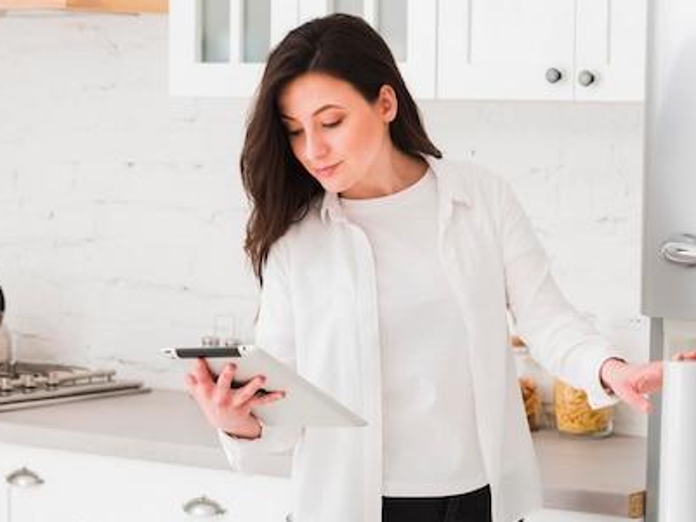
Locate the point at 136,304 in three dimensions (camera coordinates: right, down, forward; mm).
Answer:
(-458, 94, 3920)

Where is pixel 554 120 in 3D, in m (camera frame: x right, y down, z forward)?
(0.38, -0.26, 3.37)

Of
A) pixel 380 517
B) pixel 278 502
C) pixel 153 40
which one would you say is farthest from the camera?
pixel 153 40

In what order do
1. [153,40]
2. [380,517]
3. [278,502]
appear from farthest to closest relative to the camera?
[153,40]
[278,502]
[380,517]

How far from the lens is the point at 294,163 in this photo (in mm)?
2560

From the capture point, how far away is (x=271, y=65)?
2.47 metres

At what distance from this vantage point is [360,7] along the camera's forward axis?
3.18 meters

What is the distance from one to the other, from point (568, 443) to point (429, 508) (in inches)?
30.6

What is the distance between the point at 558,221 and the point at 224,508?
2.73 feet

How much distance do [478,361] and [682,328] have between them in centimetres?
30

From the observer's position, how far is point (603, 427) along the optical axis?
3.27 m

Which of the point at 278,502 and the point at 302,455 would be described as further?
the point at 278,502

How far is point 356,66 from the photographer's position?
2.46m

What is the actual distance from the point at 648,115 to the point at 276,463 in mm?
899

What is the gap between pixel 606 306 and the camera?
11.0 ft

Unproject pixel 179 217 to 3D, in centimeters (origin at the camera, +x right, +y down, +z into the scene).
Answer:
(-36, -9, 385)

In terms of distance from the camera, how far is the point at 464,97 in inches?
120

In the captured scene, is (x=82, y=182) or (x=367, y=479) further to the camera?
(x=82, y=182)

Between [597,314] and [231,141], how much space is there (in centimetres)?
89

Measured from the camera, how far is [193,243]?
3835 millimetres

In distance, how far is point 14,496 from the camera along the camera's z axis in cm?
336

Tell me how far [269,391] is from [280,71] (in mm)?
437

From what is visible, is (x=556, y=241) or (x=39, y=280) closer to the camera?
(x=556, y=241)
